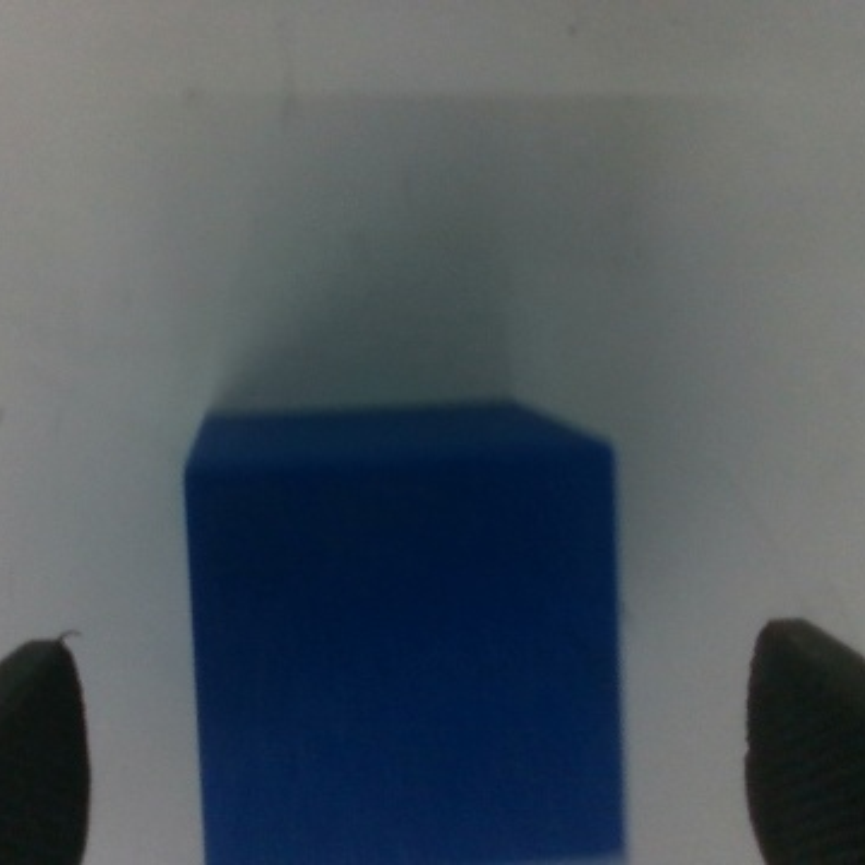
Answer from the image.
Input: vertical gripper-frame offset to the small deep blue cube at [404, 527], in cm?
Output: 1.3 centimeters up
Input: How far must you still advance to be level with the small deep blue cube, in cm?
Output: approximately 2.0 centimeters
